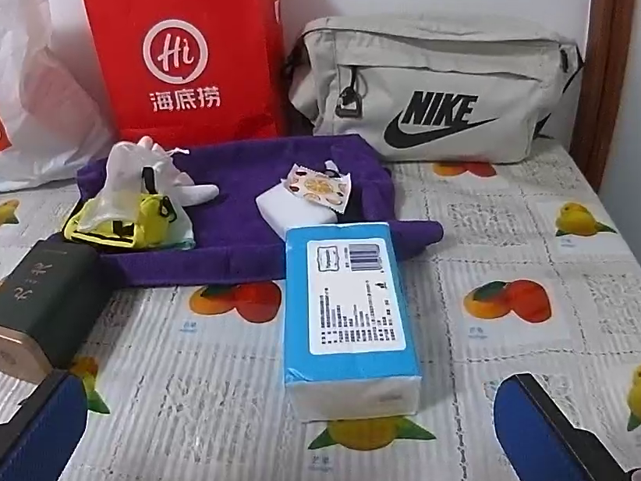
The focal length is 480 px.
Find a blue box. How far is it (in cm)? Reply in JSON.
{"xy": [348, 352], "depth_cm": 30.6}
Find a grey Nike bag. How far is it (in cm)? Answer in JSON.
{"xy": [426, 87], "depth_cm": 53.8}
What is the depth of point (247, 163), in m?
0.594
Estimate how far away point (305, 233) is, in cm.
40.3
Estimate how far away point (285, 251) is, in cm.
39.0
